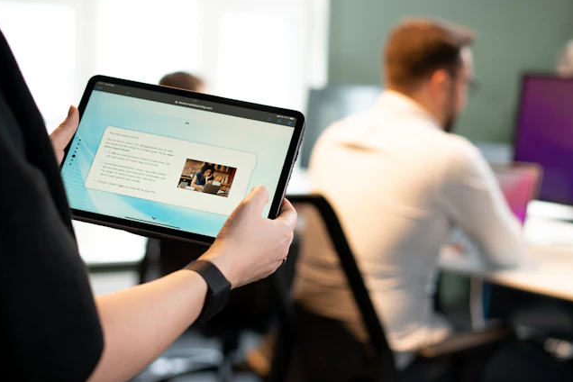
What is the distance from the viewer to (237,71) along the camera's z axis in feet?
14.8

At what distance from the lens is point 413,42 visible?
2.22 meters

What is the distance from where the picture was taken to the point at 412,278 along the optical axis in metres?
1.96

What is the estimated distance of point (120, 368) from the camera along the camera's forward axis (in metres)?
0.65

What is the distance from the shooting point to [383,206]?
1942 mm

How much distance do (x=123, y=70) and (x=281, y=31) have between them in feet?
3.08

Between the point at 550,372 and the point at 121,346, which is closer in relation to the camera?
the point at 121,346

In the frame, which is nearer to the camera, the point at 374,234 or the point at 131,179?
the point at 131,179

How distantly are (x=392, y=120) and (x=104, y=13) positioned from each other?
2536 mm

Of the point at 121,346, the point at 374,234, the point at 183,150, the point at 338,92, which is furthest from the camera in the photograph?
the point at 338,92

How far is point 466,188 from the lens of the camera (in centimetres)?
195

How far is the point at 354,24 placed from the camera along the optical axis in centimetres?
466

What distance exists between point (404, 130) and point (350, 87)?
1461 mm

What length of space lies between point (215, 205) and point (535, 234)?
1.99 m

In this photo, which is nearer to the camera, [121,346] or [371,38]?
[121,346]

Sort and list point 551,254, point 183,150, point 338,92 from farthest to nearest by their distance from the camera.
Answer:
1. point 338,92
2. point 551,254
3. point 183,150

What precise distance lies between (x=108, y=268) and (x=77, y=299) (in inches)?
144

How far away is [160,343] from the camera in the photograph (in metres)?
0.70

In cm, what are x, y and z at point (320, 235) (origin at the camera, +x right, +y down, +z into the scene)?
(8, 11, 202)

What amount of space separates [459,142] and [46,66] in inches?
106

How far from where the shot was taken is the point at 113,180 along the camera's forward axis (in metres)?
0.95

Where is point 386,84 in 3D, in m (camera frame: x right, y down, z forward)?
(0.28, -0.29, 2.26)

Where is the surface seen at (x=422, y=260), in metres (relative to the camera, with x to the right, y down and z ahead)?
(0.33, 0.17, 1.97)
